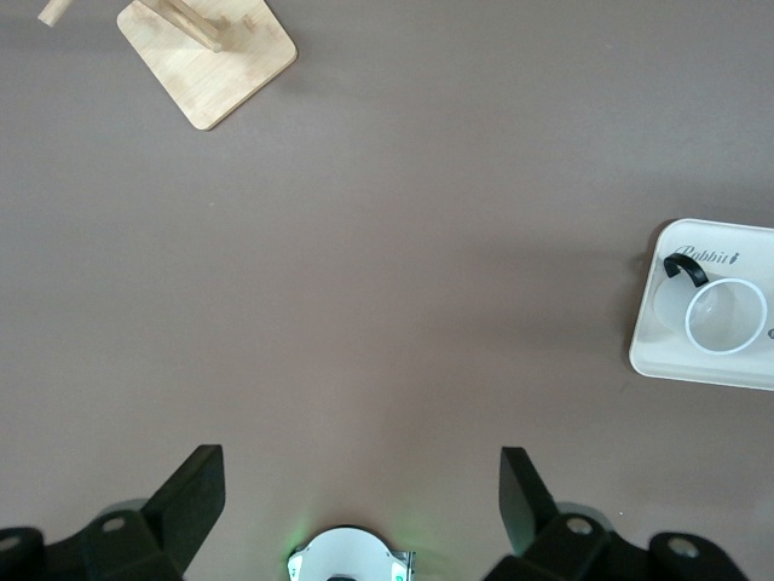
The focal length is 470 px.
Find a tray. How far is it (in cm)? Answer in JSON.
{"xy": [738, 251], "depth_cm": 61.7}
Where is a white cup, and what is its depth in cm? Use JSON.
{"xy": [721, 314], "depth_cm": 60.5}
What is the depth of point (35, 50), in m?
0.578
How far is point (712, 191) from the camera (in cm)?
60.3
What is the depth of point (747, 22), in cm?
55.7
